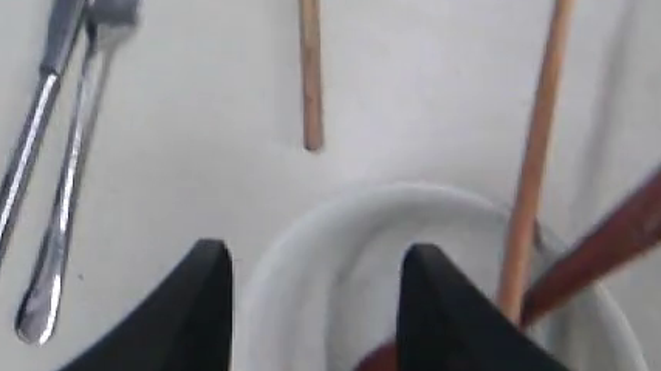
Operator: I need to center on the chopstick at pixel (514, 275). Shift left or right?
Robot: right
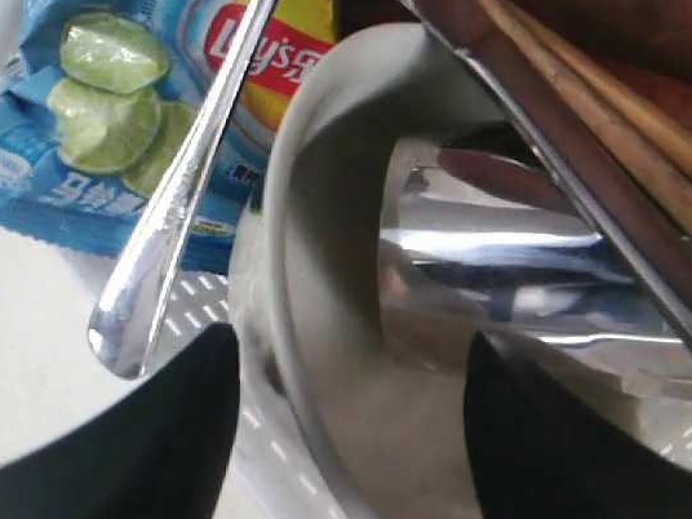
Operator: I need to center on the blue snack bag at pixel (136, 9). Shift left or right?
Robot: left
